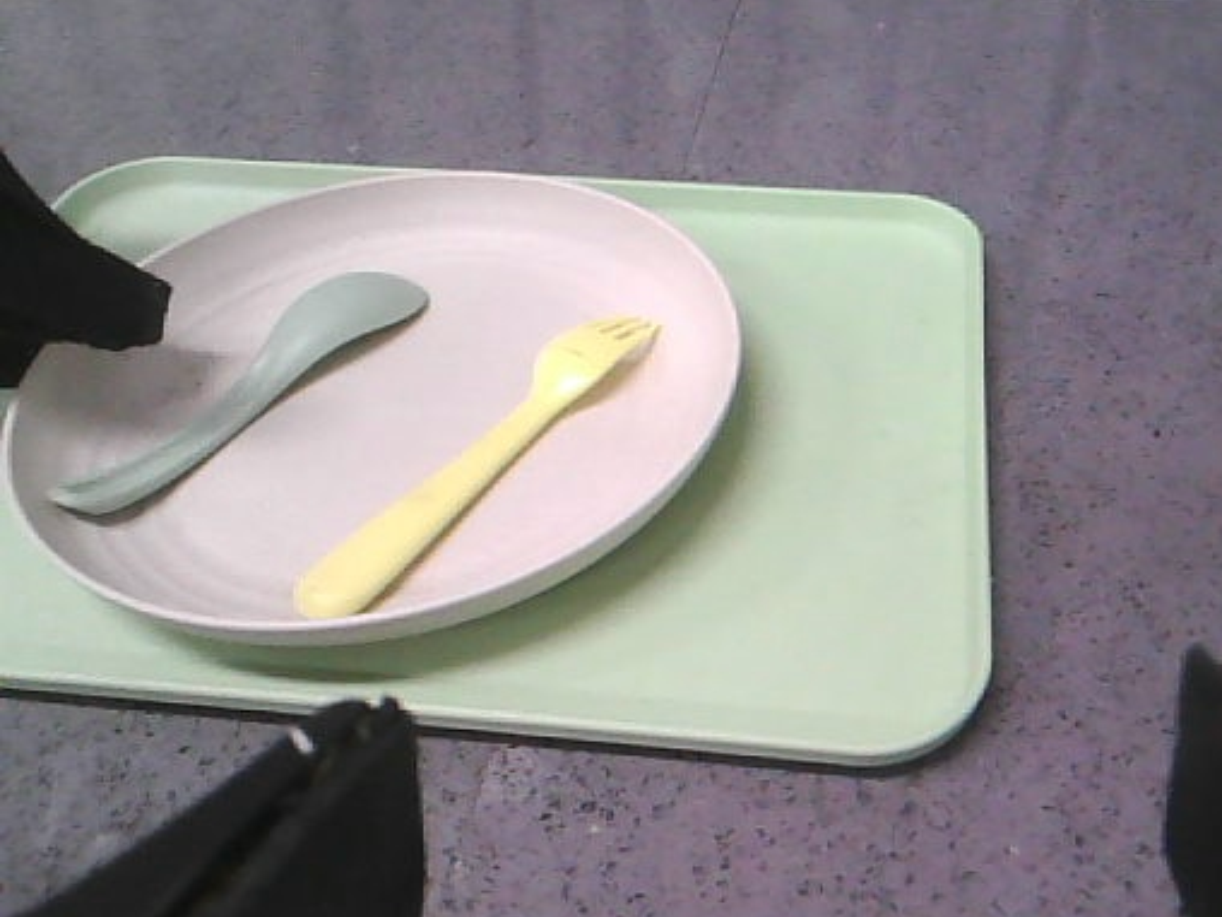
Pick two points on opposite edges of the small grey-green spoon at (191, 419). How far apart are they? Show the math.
True size ≈ 13.6 cm
Edge pixels: (65, 507), (397, 277)
Size in the image = √((397 − 65)² + (507 − 277)²) = 404 px
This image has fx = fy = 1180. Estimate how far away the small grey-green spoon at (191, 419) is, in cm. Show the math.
Depth = focal length × true size / size in the image = 1180 × 13.6 / 404 = 39.7 cm
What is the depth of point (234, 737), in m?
0.309
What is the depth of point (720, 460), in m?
0.379
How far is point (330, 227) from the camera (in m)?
0.448
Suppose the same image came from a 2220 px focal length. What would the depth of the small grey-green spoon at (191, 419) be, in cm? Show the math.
Depth = focal length × true size / size in the image = 2220 × 13.6 / 404 = 74.7 cm
